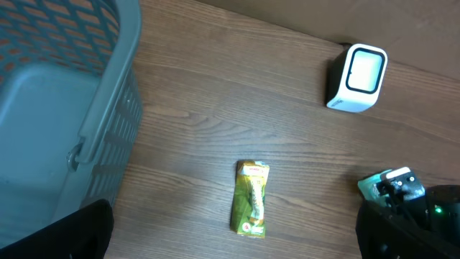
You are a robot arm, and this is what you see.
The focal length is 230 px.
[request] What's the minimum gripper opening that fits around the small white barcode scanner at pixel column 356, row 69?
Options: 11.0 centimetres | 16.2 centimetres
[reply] 11.0 centimetres
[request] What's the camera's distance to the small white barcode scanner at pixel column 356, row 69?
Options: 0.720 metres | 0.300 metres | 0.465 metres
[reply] 0.465 metres
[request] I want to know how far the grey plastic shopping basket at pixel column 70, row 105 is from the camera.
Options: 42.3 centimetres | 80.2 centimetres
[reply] 42.3 centimetres
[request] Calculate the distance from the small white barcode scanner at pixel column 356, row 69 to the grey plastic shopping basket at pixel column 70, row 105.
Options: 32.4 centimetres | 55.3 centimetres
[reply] 55.3 centimetres
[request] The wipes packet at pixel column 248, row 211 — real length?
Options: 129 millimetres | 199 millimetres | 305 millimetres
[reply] 129 millimetres
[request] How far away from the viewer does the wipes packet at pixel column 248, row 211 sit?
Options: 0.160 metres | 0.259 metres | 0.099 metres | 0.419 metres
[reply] 0.419 metres
